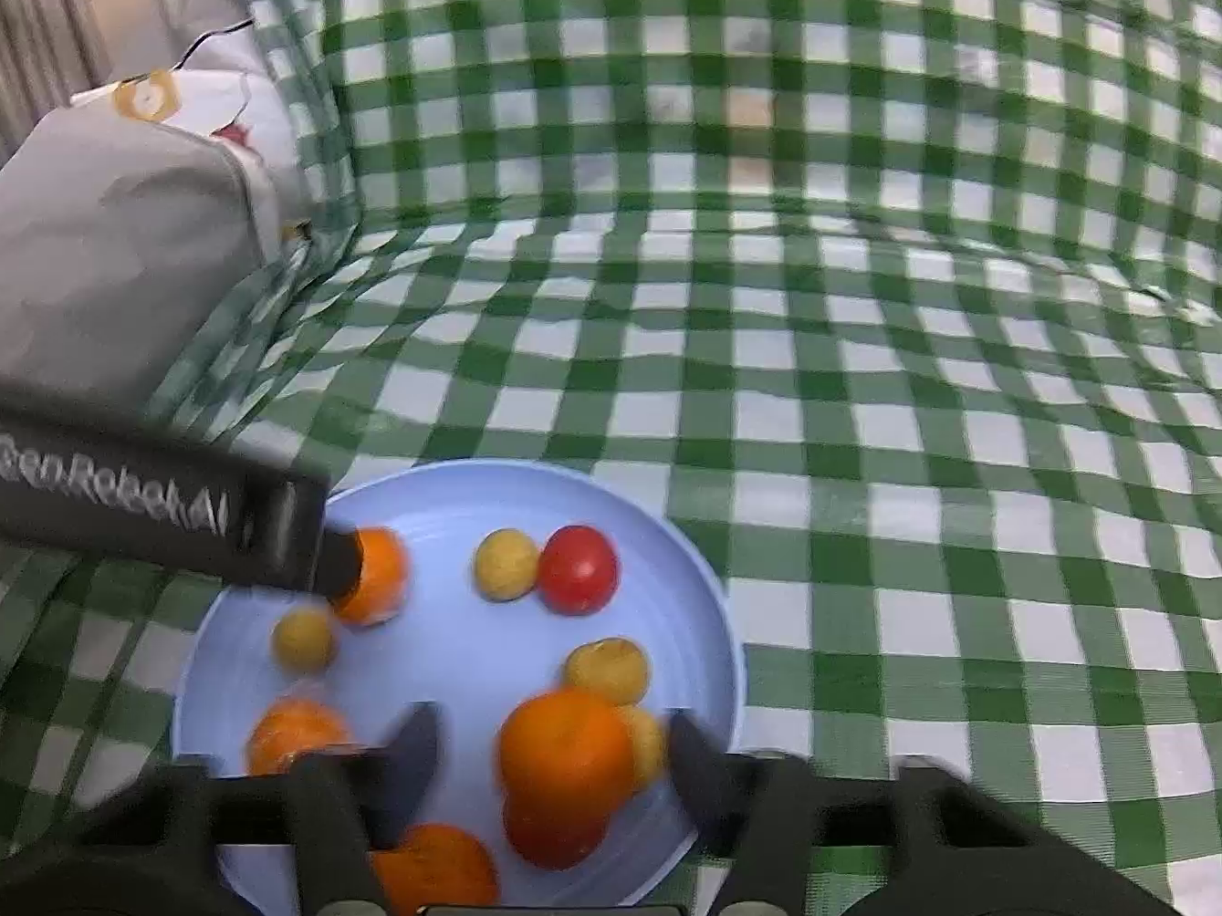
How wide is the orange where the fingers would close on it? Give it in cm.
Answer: I'd say 3.8 centimeters.
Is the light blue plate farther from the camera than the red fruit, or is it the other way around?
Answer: The light blue plate, by depth.
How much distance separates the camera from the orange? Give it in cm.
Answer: That's 17.7 centimeters.
